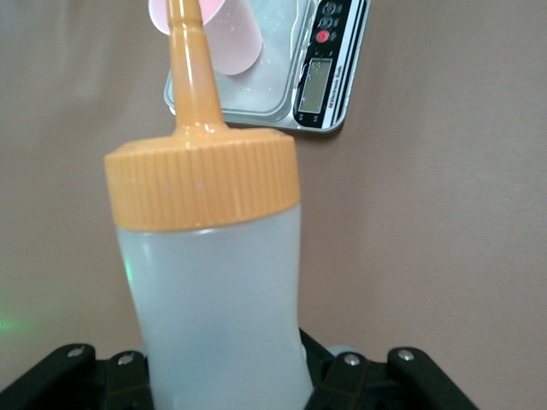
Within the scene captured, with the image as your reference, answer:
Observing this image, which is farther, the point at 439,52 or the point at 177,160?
the point at 439,52

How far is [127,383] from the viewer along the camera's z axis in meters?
0.10

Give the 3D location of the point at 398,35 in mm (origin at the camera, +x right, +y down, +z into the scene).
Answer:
(117, -163, 312)

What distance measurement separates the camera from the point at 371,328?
11.14 inches

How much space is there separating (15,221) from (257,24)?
443 millimetres

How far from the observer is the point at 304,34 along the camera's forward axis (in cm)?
31.9

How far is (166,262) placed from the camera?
83 millimetres

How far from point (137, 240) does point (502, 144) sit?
0.29m

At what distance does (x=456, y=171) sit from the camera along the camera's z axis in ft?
0.91

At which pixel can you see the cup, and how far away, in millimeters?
(231, 38), 269 millimeters

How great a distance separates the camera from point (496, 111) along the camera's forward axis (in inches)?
10.74

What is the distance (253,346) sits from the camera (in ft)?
0.31

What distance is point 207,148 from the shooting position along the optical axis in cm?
7.6

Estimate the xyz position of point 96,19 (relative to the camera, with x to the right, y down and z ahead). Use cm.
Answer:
(-25.9, -27.0, 47.2)

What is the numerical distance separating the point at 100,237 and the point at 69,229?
0.190ft

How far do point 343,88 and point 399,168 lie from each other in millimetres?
89

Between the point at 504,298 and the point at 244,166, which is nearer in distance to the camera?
the point at 244,166

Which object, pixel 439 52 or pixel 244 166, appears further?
pixel 439 52
